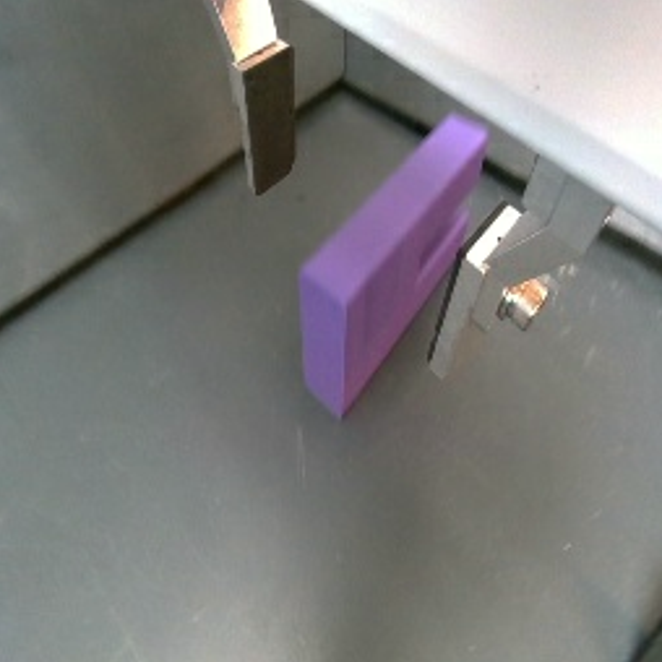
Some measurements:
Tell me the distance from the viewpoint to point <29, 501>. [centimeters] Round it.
15 centimeters

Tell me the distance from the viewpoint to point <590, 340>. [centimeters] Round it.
19 centimeters

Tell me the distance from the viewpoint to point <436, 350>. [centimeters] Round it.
13 centimeters

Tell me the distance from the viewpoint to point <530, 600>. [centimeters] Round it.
13 centimeters

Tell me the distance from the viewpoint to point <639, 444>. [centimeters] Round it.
16 centimeters

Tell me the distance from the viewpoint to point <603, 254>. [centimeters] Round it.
22 centimeters

